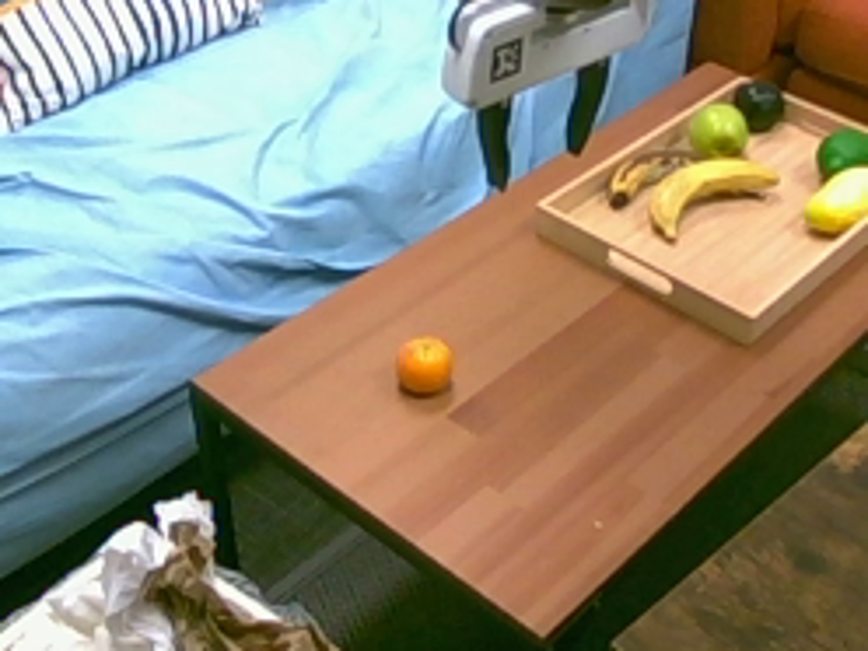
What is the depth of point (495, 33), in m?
1.034
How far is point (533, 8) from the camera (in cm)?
105.0
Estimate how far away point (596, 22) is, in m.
1.107
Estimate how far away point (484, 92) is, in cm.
105.9
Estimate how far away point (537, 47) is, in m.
1.074
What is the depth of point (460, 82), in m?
1.047
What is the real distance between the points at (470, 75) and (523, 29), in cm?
5.5
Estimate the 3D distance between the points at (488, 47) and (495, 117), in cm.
7.6
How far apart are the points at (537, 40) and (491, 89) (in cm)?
5.4
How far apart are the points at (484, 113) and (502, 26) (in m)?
0.093
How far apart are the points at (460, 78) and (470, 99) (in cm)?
1.9
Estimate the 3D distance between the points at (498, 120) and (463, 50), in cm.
8.4
